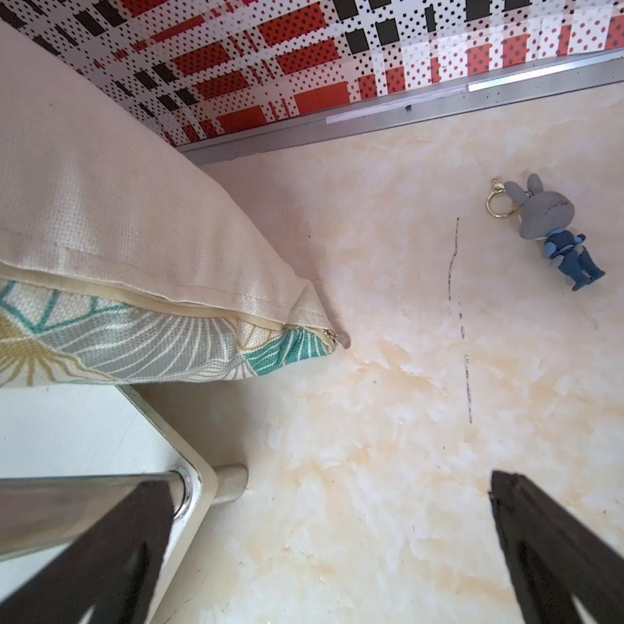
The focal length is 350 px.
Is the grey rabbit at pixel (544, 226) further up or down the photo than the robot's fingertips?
up
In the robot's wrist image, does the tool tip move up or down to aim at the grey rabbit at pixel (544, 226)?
up
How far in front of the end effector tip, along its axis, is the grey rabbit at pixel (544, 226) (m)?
0.167
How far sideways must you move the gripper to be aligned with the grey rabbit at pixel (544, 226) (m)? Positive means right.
0.140
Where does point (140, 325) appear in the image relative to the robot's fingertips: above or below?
above
